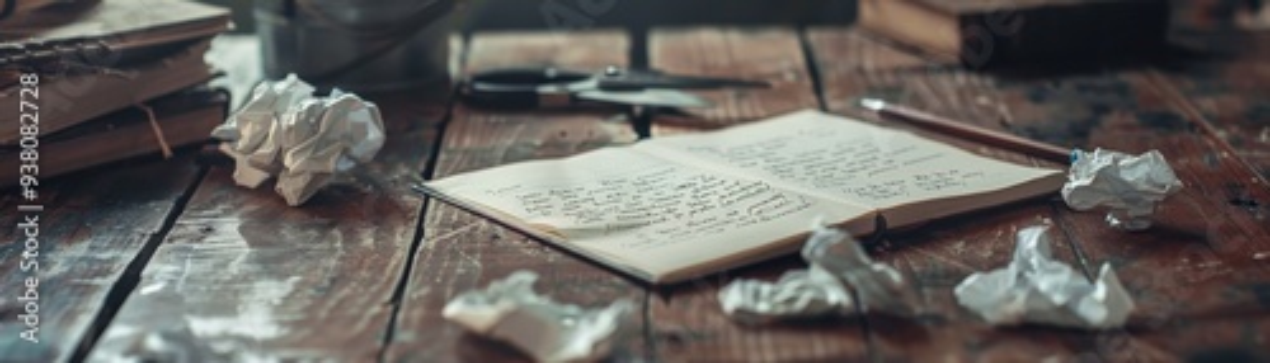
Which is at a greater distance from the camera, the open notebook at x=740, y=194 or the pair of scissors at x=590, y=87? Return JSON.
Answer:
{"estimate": "pair of scissors"}
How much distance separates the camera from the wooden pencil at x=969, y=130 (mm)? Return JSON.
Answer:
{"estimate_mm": 1312}
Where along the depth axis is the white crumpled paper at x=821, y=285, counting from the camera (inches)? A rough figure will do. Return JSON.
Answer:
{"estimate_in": 42}
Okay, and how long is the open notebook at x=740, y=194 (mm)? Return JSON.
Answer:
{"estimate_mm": 286}
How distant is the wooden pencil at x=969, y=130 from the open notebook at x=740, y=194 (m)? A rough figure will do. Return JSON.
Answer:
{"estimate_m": 0.18}
